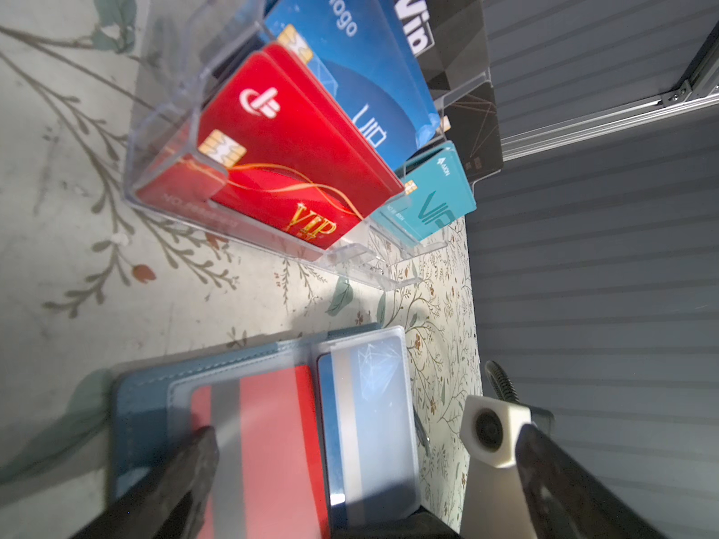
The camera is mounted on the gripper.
Q1. Estimate the camera's range to pixel <536, 460>. A rough figure will do.
A1. approximately 3 inches

Q2. If you measured from the camera, how much farther would pixel <512, 407> be than pixel <15, 421>? A rough figure will do.
A2. approximately 4 inches

Q3. Assess if pixel <211, 276> is at a larger distance from the camera than pixel <642, 99>. Write 1 for yes and 0 for no.
A3. 0

Q4. Find how much deeper pixel <392, 462> is than pixel <171, 175> in this image. A rough figure will do.
A4. approximately 3 inches

Q5. In three-dimensional space, how far apart are pixel <392, 462> and pixel <171, 175>? A rough figure will do.
A5. approximately 6 inches

